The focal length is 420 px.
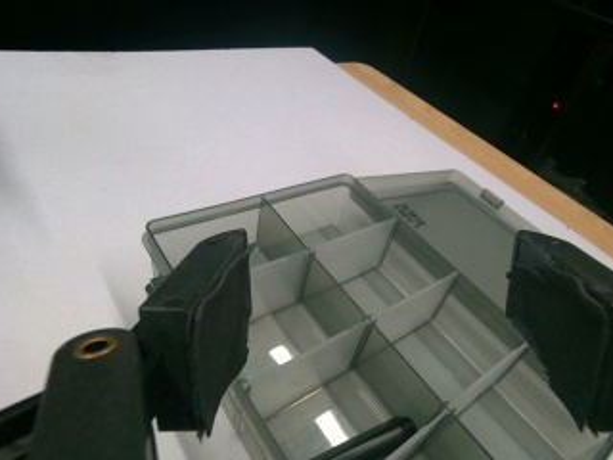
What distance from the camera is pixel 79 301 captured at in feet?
0.716

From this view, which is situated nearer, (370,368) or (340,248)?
(370,368)

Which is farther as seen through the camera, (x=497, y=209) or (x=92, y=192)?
(x=497, y=209)

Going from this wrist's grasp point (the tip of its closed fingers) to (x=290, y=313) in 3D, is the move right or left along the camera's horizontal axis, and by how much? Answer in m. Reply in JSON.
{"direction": "left", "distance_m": 0.027}

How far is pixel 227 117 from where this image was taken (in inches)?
15.19

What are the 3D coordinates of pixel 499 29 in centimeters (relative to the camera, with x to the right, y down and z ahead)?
(65.7, -68.4, 135.8)

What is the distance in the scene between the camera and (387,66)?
1372mm

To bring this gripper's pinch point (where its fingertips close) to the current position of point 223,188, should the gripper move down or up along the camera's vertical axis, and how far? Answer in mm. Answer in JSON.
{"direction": "up", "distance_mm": 36}

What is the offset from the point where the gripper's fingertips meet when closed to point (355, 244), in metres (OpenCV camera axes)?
(0.009, 0.002, 0.123)

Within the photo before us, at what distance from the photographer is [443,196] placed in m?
0.337

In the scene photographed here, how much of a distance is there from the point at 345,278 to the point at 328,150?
6.31 inches

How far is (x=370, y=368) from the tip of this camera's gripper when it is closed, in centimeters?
10.3

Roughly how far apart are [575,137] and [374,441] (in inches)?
73.65

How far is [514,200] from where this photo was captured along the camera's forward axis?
1.195 feet

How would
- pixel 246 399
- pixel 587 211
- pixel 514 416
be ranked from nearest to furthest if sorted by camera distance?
1. pixel 246 399
2. pixel 514 416
3. pixel 587 211

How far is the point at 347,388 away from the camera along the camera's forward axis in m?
0.203

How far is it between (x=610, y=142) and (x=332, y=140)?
1661 mm

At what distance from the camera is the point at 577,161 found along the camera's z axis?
1.656 meters

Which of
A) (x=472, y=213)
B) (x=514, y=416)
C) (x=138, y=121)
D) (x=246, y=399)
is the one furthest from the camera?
(x=138, y=121)

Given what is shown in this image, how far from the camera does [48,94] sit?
36.0 centimetres

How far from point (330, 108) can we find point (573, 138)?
162.1 cm

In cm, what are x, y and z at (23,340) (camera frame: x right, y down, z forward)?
(-12.6, 5.0, 19.8)

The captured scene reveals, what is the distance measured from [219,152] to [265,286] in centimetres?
16.8

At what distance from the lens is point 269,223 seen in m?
0.237

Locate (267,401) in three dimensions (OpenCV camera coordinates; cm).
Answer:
(-1.6, 7.1, 17.4)

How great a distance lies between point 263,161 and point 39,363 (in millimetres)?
206

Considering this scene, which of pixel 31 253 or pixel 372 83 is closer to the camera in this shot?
pixel 31 253
